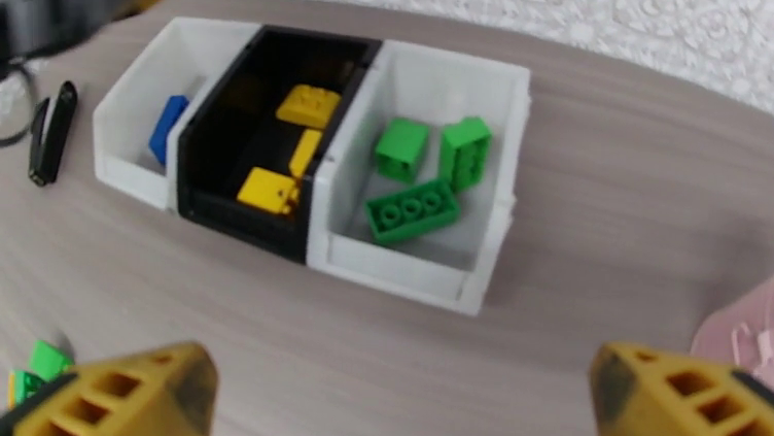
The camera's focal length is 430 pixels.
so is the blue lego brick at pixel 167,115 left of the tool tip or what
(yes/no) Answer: Yes.
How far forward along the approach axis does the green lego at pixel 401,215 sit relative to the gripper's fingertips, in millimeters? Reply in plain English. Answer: Roughly 207 millimetres.
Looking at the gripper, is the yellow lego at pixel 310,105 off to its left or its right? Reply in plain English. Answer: Left, judging by the image.
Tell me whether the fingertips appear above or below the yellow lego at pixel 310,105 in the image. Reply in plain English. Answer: In the image, the fingertips are below the yellow lego at pixel 310,105.
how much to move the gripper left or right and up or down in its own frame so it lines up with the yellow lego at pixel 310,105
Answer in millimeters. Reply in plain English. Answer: Aligning the claw with the yellow lego at pixel 310,105 in the tool frame takes 89 millimetres to the left and 44 millimetres down.
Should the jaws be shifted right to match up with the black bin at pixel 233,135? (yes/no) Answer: No.
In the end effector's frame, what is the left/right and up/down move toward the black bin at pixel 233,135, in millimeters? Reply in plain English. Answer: To line the gripper up with the black bin at pixel 233,135 in its own frame, it should move 153 millimetres to the left and 56 millimetres down.
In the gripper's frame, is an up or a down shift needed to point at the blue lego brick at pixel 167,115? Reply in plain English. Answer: To aim directly at the blue lego brick at pixel 167,115, the end effector must shift, in its own frame, down.
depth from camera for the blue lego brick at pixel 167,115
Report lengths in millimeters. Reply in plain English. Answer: The blue lego brick at pixel 167,115 sits about 368 millimetres away.
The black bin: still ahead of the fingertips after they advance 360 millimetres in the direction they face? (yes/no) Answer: No.
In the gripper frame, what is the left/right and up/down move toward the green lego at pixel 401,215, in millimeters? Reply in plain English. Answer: In the gripper's own frame, pointing the fingers straight at the green lego at pixel 401,215 calls for a shift of 6 millimetres to the left and 96 millimetres down.
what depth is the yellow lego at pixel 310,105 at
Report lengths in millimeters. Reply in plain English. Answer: The camera is 379 millimetres from the yellow lego at pixel 310,105.
